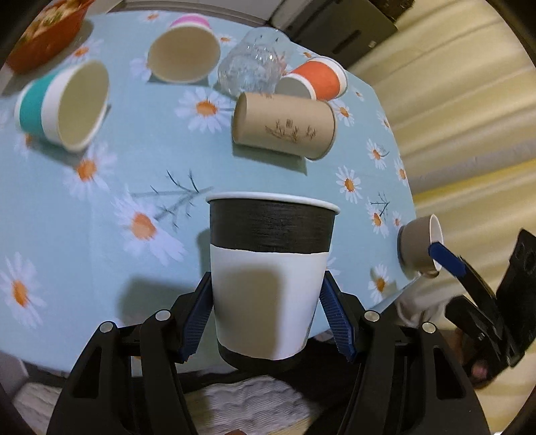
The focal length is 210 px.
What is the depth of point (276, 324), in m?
0.09
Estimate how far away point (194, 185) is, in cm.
16.9
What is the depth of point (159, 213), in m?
0.15
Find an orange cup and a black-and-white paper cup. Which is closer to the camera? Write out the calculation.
Orange cup: pixel (321, 79), depth: about 20.3 cm
Black-and-white paper cup: pixel (270, 242), depth: about 8.4 cm
Depths: 8.4 < 20.3
Closer to the camera: black-and-white paper cup
